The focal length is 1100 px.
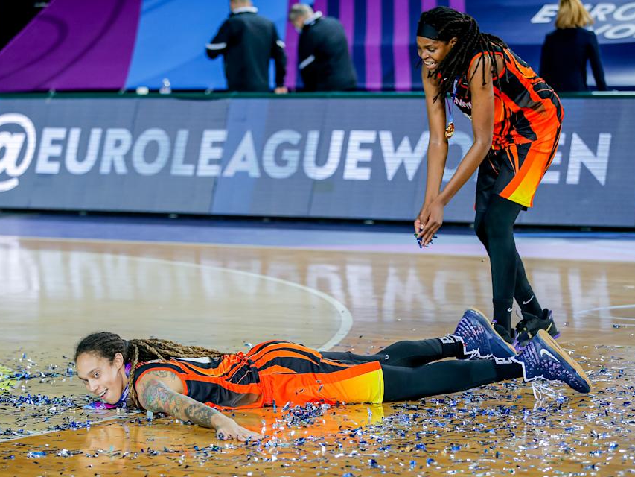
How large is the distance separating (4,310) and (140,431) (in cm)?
372

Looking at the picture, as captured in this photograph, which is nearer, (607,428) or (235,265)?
(607,428)

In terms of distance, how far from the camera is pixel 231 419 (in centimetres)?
474

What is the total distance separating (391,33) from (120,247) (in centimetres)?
831

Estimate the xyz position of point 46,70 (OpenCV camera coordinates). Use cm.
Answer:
(-506, -314, 2054)

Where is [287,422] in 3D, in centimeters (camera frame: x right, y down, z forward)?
(-14, 85, 506)

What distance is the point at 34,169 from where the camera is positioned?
15475 mm

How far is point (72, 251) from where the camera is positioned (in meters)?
11.9

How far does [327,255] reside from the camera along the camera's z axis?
1143 centimetres

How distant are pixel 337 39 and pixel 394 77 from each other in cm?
424

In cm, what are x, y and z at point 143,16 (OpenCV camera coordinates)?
(-321, -410, 2028)

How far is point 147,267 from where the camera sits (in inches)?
418

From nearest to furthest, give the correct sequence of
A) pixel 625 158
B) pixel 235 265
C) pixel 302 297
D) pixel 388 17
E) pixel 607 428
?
pixel 607 428 < pixel 302 297 < pixel 235 265 < pixel 625 158 < pixel 388 17

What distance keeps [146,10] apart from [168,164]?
21.4ft

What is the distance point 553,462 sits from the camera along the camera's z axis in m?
4.37

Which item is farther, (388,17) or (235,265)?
(388,17)

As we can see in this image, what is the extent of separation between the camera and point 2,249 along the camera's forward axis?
12.1m

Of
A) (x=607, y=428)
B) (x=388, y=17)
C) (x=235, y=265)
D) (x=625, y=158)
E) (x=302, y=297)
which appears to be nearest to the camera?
(x=607, y=428)

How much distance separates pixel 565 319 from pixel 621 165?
545 cm

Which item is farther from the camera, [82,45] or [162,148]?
[82,45]

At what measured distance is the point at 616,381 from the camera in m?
5.83

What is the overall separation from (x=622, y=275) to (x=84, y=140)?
8.15 m

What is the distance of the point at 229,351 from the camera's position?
6.69 metres
